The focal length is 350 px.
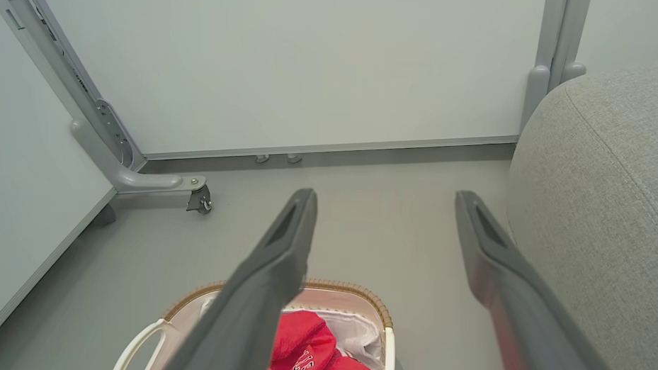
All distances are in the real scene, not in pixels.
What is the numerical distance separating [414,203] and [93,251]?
767 millimetres

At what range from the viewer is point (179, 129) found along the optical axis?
93.6cm

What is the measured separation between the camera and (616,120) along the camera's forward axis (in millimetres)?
306

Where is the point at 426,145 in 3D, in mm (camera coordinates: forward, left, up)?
(818, -235, 97)

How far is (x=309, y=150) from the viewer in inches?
35.38

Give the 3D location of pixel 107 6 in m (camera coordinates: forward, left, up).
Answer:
(0.769, 0.454, 0.368)

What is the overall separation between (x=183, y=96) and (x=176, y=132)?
114 mm

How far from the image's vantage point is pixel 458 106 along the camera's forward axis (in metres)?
0.74

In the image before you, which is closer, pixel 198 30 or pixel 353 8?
pixel 353 8

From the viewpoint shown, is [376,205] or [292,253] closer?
[292,253]

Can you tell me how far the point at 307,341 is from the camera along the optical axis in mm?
441

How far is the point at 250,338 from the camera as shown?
0.227 feet

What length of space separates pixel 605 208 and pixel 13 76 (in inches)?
37.18

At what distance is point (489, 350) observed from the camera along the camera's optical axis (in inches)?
19.18

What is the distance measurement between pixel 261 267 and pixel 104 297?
0.83m

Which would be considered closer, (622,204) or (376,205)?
(622,204)

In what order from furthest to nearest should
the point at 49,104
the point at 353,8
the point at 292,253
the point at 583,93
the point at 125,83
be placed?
the point at 125,83, the point at 49,104, the point at 353,8, the point at 583,93, the point at 292,253

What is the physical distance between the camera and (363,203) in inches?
31.75

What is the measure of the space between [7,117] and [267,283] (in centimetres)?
83.6

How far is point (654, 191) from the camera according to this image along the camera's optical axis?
237 millimetres

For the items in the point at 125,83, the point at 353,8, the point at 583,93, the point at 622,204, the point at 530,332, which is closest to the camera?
the point at 530,332

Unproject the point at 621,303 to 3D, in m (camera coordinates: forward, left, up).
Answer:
(0.226, -0.219, -0.089)

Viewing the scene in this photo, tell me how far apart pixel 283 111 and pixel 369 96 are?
207 millimetres
